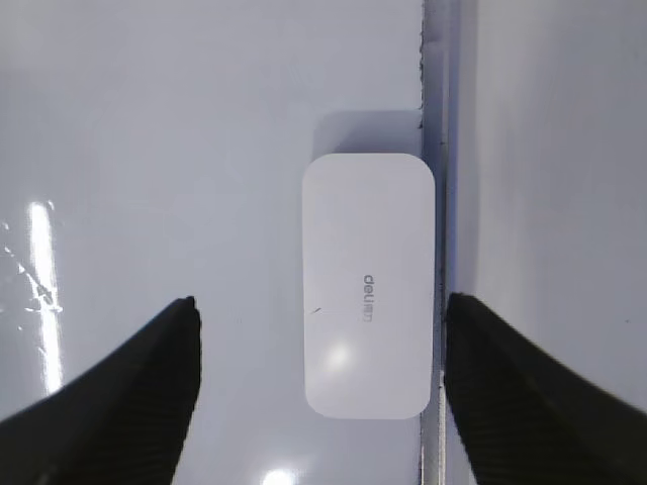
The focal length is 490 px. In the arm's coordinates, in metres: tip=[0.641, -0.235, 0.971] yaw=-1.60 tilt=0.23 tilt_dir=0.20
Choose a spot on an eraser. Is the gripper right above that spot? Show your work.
Eraser: at (370, 284)
Where the gripper would land: (328, 231)
Offset right in the image ≈ 0.020 m
Offset up in the image ≈ -0.024 m
Image right, in the arm's axes = (cos(yaw), sin(yaw)) = (cos(-1.60), sin(-1.60)) = (-0.029, -1.000)
Image up, in the arm's axes = (-sin(yaw), cos(yaw)) = (1.000, -0.029)
Move = offset right · image right + offset up · image up = 0.020 · (-0.029, -1.000) + (-0.024) · (1.000, -0.029) = (-0.025, -0.019) m
Target = tip + move = (0.641, -0.235) + (-0.025, -0.019) = (0.616, -0.254) m
Distance to move = √((-0.025)² + (-0.019)²) = 0.031 m
Lined up (within 0.02 m)? 0.031 ≥ 0.02, so no
